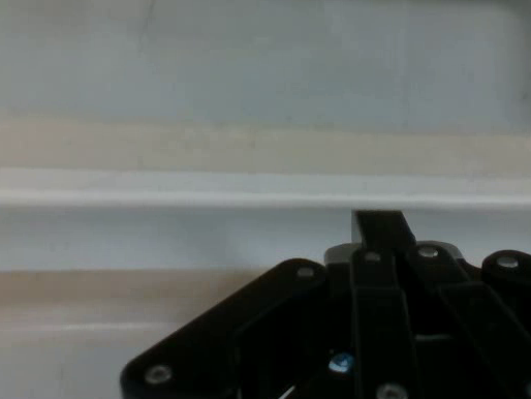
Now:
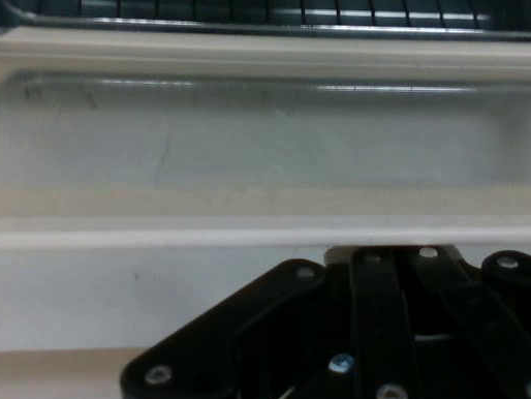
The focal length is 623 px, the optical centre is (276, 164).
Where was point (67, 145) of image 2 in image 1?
[42, 1]
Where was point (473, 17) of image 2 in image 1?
out of view
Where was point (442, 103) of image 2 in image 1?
out of view
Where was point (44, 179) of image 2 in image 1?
[17, 38]
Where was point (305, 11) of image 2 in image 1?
out of view
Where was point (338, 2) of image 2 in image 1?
out of view
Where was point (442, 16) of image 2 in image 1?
out of view
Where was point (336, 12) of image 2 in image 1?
out of view
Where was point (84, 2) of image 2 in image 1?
out of view
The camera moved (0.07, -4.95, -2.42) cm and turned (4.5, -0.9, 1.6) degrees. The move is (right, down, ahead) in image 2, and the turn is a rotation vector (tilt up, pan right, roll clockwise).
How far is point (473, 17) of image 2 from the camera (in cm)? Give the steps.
In image 1: out of view, so can't triangulate
Depth by eye ≈ 46.2 cm
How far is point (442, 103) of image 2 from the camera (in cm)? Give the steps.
In image 1: out of view, so can't triangulate
Depth by eye ≈ 44.0 cm
